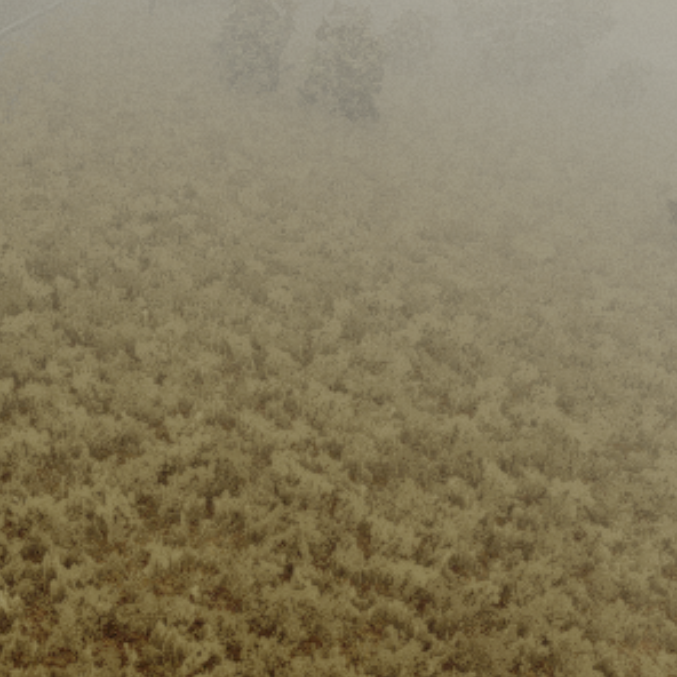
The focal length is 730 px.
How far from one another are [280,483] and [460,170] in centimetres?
1592

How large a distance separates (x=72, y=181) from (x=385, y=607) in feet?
44.0

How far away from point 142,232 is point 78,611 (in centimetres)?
982

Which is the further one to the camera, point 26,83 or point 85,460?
point 26,83

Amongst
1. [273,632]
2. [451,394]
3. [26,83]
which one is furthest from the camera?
[26,83]

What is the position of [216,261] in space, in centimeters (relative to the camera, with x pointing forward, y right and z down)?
(1480, -254, -153)

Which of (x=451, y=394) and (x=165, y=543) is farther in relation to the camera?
(x=451, y=394)

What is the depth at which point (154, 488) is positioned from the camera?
350 inches

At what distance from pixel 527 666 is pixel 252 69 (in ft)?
84.5

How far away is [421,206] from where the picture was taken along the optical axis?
20.5 meters

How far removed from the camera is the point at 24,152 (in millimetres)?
18041

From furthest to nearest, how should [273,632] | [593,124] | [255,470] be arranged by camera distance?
[593,124] → [255,470] → [273,632]

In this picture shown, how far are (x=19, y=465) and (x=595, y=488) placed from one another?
333 inches

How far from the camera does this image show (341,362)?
39.7 feet

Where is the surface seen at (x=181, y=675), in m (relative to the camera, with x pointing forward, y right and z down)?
(6.86, -1.56, 3.35)

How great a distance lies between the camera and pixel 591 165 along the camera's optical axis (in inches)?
1144

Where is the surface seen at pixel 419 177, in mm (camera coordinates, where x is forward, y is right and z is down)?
(23146, 2246, -4758)

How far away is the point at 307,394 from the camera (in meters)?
11.5

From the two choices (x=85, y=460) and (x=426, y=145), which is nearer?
(x=85, y=460)

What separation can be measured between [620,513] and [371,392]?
3.92 m

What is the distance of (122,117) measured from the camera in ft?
73.6

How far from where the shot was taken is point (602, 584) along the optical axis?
9.30m
